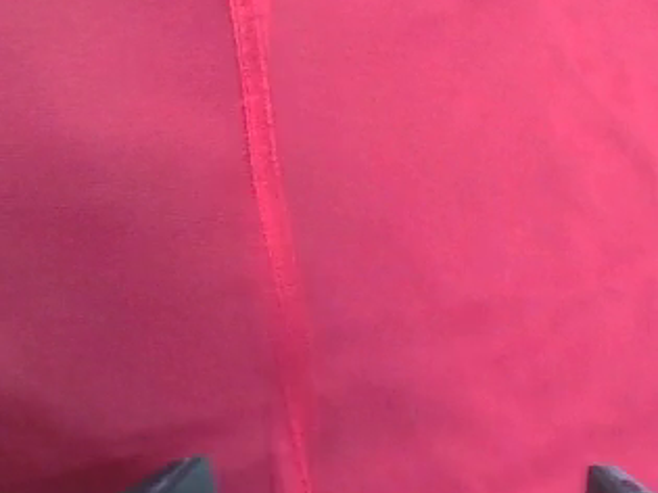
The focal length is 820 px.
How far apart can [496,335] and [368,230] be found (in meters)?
0.055

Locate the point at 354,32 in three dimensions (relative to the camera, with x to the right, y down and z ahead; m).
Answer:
(0.007, -0.052, 0.206)

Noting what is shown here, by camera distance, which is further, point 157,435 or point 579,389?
point 579,389

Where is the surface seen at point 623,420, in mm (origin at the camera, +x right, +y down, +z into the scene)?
(103, 61, 271)

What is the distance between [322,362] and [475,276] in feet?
0.182

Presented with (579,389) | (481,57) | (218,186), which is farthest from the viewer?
(579,389)

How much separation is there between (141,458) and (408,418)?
0.242 ft

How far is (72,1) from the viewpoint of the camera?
0.556ft

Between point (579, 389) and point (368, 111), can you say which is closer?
point (368, 111)

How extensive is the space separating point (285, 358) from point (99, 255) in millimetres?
49

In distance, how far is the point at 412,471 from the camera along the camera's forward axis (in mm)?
218

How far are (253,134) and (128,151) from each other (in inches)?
1.15

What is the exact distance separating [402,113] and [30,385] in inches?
4.34

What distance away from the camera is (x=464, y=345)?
22.9 cm

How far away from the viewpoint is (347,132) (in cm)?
20.6

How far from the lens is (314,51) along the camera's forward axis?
20.0cm

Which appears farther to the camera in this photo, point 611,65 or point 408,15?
point 611,65

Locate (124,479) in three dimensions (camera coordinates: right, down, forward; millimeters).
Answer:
(-43, 50, 175)

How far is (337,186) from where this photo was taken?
20.4cm

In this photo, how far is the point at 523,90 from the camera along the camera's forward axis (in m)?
0.239

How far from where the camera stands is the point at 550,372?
24.9 cm

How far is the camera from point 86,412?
0.171 m

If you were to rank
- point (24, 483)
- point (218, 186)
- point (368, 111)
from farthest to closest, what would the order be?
1. point (368, 111)
2. point (218, 186)
3. point (24, 483)
